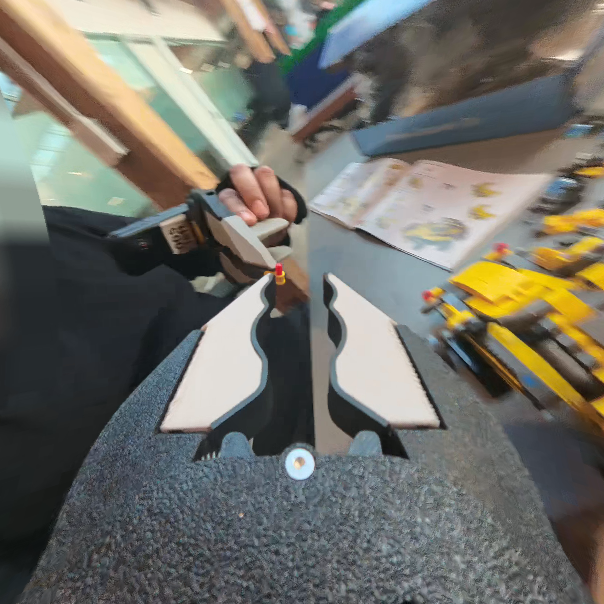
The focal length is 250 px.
distance from the tabletop at [376, 271] to the surface at [69, 190] is roughly 389.0 centimetres
The surface at [582, 569] has a depth from the camera of 11.7 centimetres.
Judging by eye, the tabletop at [376, 271] is 31.2 centimetres from the camera.
The z-distance from the camera to the surface at [436, 220] is 29.6 centimetres.
The distance between the lens and the surface at [251, 15] is 379.8 centimetres.
